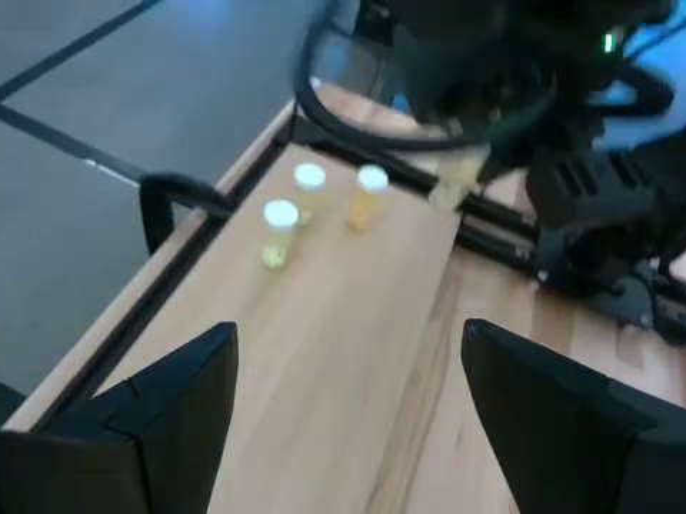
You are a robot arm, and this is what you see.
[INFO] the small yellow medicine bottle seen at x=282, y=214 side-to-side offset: 3cm left.
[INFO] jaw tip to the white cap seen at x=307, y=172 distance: 29cm.
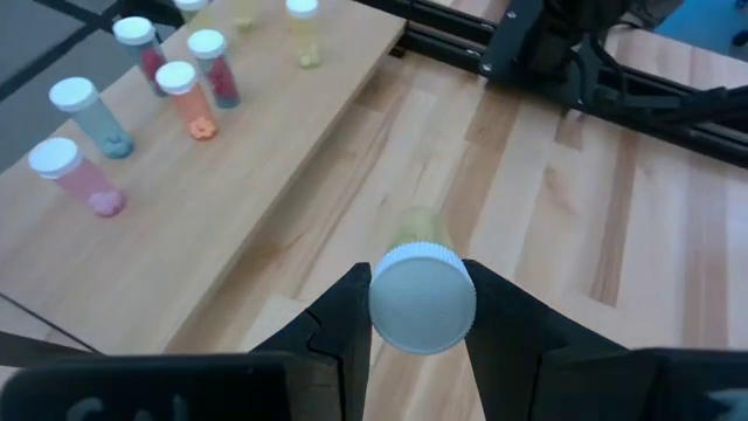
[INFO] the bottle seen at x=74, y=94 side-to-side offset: 21cm left.
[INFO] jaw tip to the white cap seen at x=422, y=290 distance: 2cm.
